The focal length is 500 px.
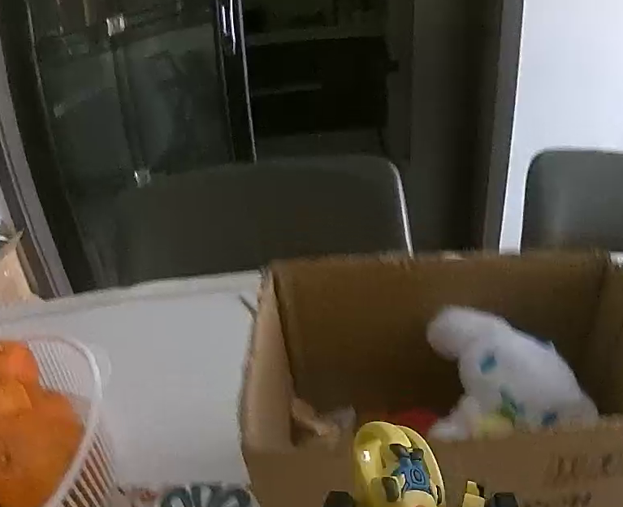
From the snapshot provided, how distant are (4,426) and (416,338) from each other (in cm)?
29.1

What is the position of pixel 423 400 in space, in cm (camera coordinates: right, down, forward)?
(8.5, 11.2, 36.1)

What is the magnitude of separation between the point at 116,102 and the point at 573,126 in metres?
1.341

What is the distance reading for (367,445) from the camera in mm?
109

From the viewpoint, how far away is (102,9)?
1274 millimetres

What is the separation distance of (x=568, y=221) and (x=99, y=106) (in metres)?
1.373

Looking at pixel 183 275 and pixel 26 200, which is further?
pixel 26 200

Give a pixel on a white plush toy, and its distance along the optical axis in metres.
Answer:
(507, 380), 0.262 metres

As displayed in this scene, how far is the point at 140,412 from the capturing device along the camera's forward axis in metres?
0.430

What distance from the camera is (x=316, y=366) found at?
0.350 m

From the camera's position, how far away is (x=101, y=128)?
4.823ft

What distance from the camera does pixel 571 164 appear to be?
605 millimetres

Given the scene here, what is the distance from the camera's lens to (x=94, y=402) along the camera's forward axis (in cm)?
33.9

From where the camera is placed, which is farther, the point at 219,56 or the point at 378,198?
the point at 219,56

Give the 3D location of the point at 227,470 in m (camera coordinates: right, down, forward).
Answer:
(-0.071, 0.164, 0.361)

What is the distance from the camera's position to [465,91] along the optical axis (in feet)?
4.863

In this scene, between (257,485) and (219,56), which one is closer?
(257,485)

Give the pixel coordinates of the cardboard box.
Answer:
[474, 470]

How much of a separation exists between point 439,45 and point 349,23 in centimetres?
179.6
